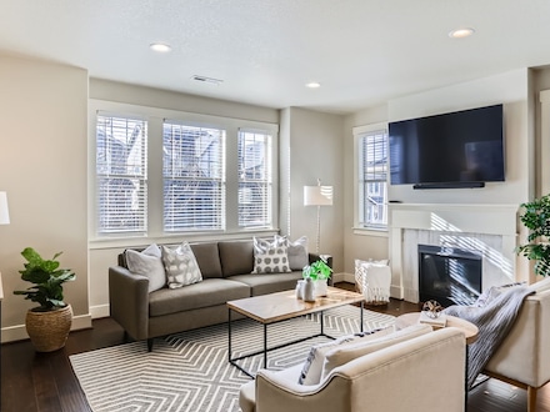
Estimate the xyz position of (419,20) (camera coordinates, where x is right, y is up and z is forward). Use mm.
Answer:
(1086, 1392, 2962)

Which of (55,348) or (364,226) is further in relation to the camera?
(364,226)

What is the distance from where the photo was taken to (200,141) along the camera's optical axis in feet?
17.9

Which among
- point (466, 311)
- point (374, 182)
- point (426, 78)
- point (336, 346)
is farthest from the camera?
point (374, 182)

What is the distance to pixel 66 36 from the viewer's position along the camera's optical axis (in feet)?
11.3

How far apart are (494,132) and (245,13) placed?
2892mm

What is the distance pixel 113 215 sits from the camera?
4853 millimetres

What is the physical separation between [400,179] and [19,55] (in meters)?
4.33

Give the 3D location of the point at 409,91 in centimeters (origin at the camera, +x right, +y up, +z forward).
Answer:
(170, 144, 498)

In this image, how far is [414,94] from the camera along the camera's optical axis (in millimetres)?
5054

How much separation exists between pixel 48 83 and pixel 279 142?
120 inches

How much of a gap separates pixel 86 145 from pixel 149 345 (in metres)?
2.15

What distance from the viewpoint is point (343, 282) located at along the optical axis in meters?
6.35

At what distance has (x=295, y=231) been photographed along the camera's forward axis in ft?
19.5

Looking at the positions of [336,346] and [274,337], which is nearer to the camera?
[336,346]

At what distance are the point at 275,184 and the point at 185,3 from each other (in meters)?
3.49

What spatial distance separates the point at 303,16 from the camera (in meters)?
2.96

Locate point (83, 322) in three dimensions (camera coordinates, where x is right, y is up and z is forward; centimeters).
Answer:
(-197, -121, 432)

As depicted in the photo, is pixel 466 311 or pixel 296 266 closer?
pixel 466 311

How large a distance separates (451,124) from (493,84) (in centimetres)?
58

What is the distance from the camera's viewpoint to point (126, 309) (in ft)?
12.3

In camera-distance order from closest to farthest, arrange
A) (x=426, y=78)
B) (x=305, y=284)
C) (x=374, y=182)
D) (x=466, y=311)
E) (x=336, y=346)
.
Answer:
(x=336, y=346)
(x=466, y=311)
(x=305, y=284)
(x=426, y=78)
(x=374, y=182)

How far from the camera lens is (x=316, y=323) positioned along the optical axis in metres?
4.34
